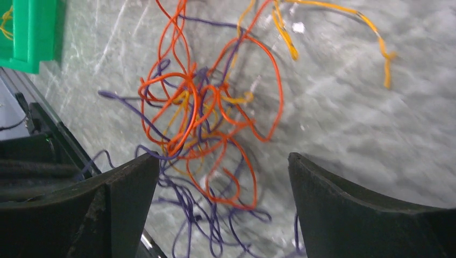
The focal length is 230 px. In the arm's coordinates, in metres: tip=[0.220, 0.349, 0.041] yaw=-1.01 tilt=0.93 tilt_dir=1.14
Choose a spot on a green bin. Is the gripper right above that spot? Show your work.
Green bin: pixel (26, 50)
Where the gripper would land: (247, 149)
Error right in the picture ≈ -0.301 m
Error up in the picture ≈ 0.097 m
Picture right, in the arm's axes = (cos(yaw), sin(yaw)) = (cos(-1.01), sin(-1.01)) = (0.532, -0.847)
Picture up, in the arm's axes = (-sin(yaw), cos(yaw)) = (0.847, 0.532)
Move = error right · picture right + error up · picture up = -0.301 · (0.532, -0.847) + 0.097 · (0.847, 0.532) = (-0.078, 0.307) m
Goal = tip + move = (0.220, 0.349) + (-0.078, 0.307) = (0.142, 0.656) m
Length of the move = √((-0.078)² + 0.307²) = 0.317 m
Lined up (within 0.02 m)? 0.317 ≥ 0.02, so no
